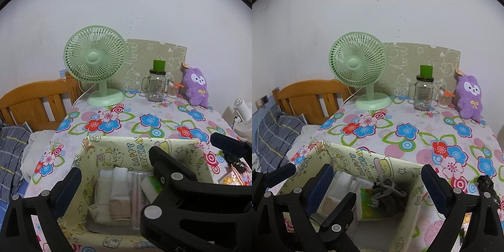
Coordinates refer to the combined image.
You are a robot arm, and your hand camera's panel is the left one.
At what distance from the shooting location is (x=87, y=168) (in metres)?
0.175

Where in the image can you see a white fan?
(249, 118)

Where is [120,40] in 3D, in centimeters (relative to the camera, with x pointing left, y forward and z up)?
(1.7, 31.6, 28.2)

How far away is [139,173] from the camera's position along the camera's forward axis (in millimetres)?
214

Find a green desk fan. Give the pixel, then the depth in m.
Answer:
(95,67), 0.351 m

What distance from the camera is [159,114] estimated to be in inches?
17.05

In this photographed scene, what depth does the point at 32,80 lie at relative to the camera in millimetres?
536

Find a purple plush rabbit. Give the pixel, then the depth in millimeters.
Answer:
[196,87], 484 millimeters

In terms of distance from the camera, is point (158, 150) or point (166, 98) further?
point (166, 98)

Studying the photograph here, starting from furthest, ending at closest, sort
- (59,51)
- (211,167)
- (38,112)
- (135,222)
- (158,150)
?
(38,112)
(59,51)
(211,167)
(135,222)
(158,150)

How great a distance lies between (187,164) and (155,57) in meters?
0.537

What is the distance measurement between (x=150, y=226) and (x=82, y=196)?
0.144 meters

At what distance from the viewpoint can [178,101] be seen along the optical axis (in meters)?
0.528

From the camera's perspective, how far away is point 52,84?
1.791 ft

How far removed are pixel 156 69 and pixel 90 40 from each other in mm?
280

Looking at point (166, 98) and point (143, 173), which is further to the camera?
point (166, 98)

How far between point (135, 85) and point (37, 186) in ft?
2.002

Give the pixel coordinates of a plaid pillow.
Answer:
(2, 153)

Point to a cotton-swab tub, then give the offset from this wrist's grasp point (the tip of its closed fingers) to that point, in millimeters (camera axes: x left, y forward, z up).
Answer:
[173,90], offset (-236, 415, 226)

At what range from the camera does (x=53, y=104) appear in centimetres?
62.7

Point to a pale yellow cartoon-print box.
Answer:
(136, 153)

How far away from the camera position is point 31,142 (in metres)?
0.485

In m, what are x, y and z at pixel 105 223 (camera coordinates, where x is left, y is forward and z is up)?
(0.032, 0.134, -0.147)
